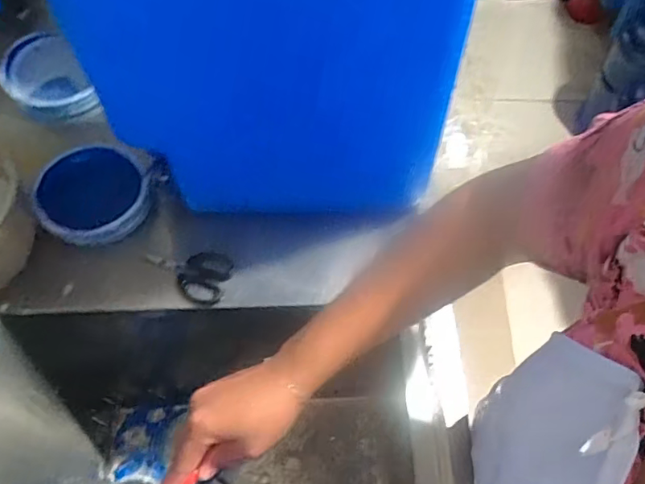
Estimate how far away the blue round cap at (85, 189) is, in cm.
61.8
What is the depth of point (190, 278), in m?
0.603
